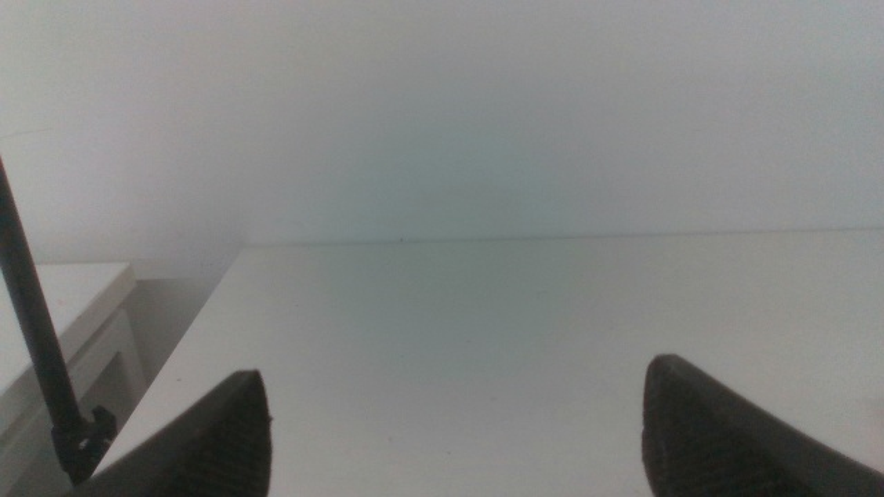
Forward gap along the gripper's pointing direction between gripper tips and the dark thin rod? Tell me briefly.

Roughly 29 cm.

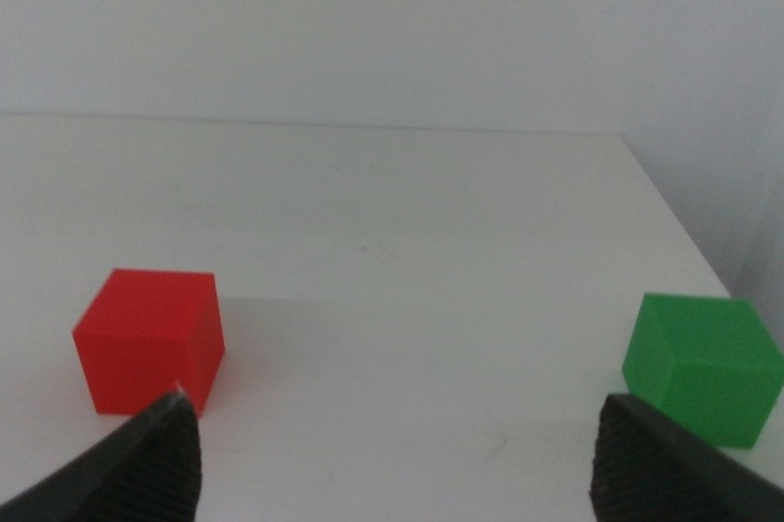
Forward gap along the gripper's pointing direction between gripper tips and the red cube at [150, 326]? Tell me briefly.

Roughly 17 cm.

